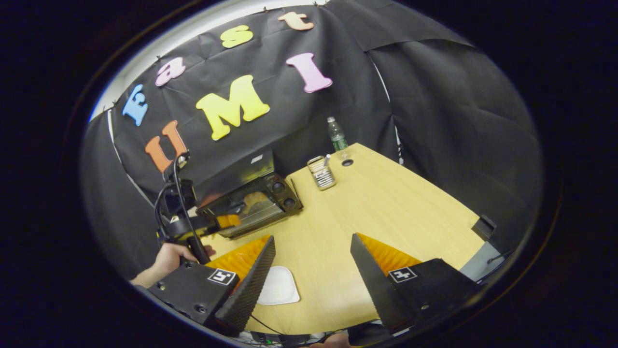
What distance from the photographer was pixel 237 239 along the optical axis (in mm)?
527

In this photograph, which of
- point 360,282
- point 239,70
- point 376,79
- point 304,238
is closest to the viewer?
point 360,282

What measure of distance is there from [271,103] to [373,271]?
88.2 centimetres

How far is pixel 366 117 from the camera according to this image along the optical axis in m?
0.882

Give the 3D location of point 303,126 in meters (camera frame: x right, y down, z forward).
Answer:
(-0.040, -0.322, 0.831)

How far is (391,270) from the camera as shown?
7.5 cm

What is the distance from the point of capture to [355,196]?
493 millimetres

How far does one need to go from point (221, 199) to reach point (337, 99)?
0.830 m

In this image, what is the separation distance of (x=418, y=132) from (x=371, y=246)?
37.27 inches

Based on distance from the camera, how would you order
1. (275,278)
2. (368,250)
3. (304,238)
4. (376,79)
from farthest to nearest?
(376,79) → (304,238) → (275,278) → (368,250)

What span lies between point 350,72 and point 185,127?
1059 mm

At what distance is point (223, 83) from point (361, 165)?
0.880 metres

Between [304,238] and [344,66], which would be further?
[344,66]

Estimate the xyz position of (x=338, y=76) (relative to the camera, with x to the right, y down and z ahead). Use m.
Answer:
(0.169, -0.686, 0.737)

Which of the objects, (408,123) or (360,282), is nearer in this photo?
(360,282)

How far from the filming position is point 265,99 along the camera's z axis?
0.725 meters

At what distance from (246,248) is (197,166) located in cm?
90.4

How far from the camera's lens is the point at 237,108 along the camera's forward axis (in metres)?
0.708

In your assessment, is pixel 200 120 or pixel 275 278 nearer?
pixel 275 278

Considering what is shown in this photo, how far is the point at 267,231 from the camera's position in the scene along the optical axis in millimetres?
511

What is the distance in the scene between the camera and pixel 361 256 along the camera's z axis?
0.111 m

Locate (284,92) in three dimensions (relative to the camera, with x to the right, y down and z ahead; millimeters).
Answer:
(-142, -525, 728)

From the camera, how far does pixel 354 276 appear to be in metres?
0.266
